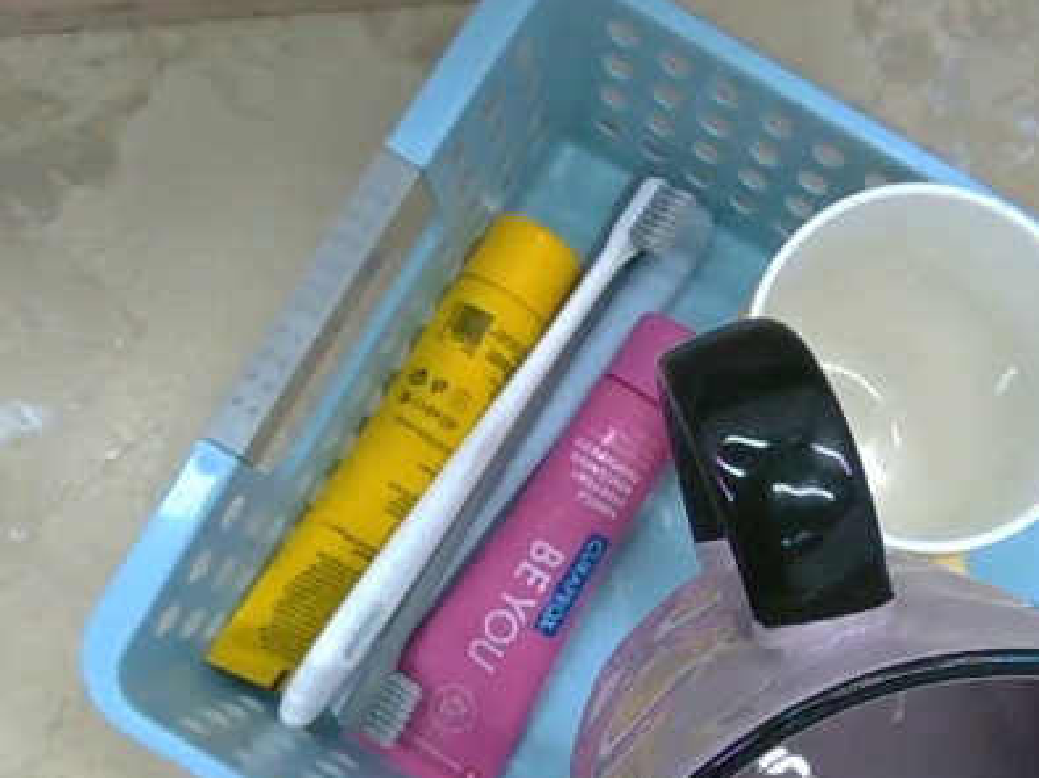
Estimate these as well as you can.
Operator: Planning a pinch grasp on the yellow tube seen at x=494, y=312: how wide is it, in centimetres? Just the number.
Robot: 2.4
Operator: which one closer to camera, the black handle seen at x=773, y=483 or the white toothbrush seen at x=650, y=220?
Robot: black handle
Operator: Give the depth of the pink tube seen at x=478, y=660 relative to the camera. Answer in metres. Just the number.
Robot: 0.323
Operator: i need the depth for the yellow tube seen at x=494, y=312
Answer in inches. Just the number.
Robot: 12.4
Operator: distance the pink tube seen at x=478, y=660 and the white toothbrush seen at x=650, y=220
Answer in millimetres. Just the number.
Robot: 131
